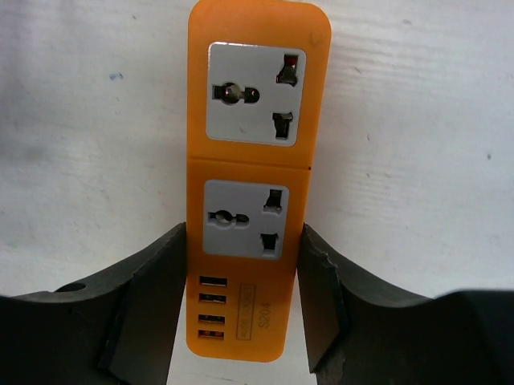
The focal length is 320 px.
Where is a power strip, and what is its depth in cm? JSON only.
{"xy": [258, 63], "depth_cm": 10.9}
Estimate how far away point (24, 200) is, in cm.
18.0
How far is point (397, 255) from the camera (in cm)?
16.3
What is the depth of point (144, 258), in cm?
10.0
